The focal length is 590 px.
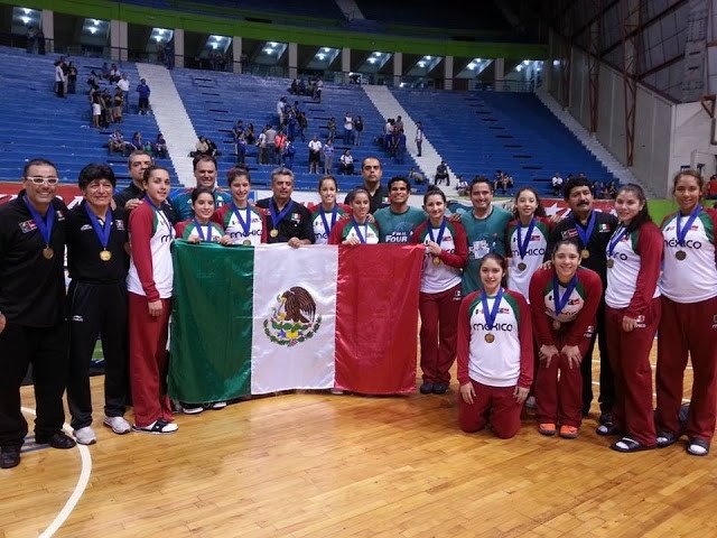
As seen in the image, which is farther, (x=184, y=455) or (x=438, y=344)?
(x=438, y=344)

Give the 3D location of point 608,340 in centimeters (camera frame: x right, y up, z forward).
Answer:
(159, -45, 376)

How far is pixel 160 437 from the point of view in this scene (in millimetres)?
3746

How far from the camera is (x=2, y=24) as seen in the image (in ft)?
77.5

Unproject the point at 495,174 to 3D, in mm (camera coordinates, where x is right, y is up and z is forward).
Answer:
(4590, 3166, 19828)

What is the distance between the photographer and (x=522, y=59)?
27.3 meters

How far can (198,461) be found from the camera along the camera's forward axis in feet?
11.0

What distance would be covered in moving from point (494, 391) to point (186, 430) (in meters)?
2.02

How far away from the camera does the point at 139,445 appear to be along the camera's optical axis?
3605 millimetres

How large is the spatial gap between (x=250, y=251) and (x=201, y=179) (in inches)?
28.7

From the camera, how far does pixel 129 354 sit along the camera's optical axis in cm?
388

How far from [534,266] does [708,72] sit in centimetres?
1535

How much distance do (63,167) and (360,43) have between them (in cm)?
1586

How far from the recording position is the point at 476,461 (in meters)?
3.43

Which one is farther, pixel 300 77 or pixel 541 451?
pixel 300 77

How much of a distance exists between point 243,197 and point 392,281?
4.25ft

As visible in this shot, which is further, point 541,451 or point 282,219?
point 282,219

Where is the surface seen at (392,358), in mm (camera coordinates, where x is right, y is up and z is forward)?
(264, -688, 4582)

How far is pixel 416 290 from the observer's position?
4.57 metres

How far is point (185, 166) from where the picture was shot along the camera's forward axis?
16016 millimetres

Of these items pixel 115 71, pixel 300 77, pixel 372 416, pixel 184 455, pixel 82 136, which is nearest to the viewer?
pixel 184 455

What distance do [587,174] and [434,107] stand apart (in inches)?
283

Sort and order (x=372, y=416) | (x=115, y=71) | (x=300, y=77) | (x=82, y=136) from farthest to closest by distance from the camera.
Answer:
(x=300, y=77) > (x=115, y=71) > (x=82, y=136) > (x=372, y=416)
